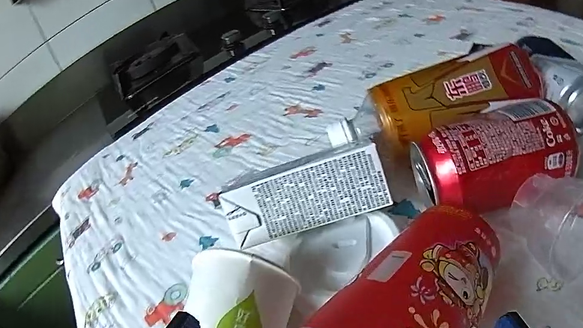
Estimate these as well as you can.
If we want the red Coke can located at (501, 155) and the red paper cup less likely to touch, which way should the red Coke can located at (501, 155) be nudged sideways in the picture, left or right?
Right.
To centre the red paper cup in the shot, which way should the camera pan, left or right?
Right.
